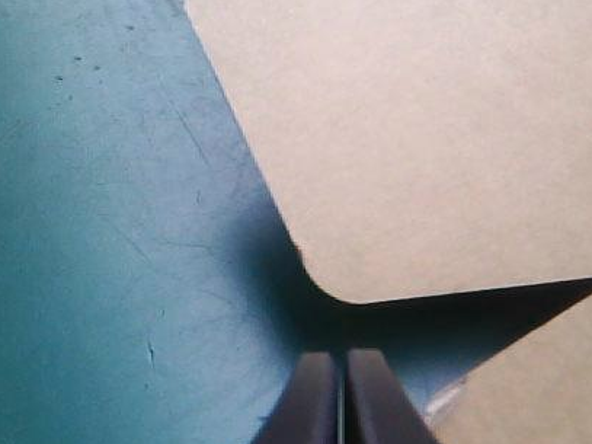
Operator: Estimate how far from the lens the point at (50, 414) is. Answer in inches. Answer in a sentence.
Robot: The camera's distance to the point at (50, 414) comes out to 10.2 inches.
Operator: Tell me how far it is between the point at (124, 434) and the point at (50, 414). Answer in inches. Answer in a sentence.
Robot: A straight line from the point at (124, 434) to the point at (50, 414) would be 1.1 inches long.
Operator: If you measured straight from the point at (147, 318) to the point at (137, 224) with a ruler, what would you get in inches? Answer in a sentence.
Robot: The 3D distance between the point at (147, 318) and the point at (137, 224) comes to 1.6 inches.
Operator: From where this photo was taken, how far away is the point at (19, 37) in inches? Answer in a sentence.
Robot: The distance from the camera to the point at (19, 37) is 13.3 inches.
Operator: Quick one: depth of the point at (186, 189) in inches? Answer in a sentence.
Robot: Measured from the camera, the point at (186, 189) is 12.1 inches away.
